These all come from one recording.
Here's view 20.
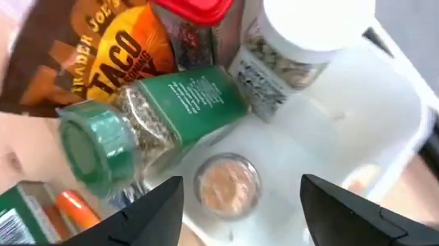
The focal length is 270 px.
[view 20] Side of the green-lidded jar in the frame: left.
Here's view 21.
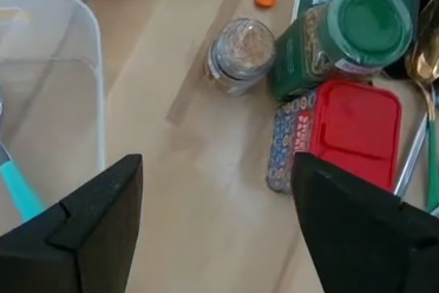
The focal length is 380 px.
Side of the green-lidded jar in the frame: right.
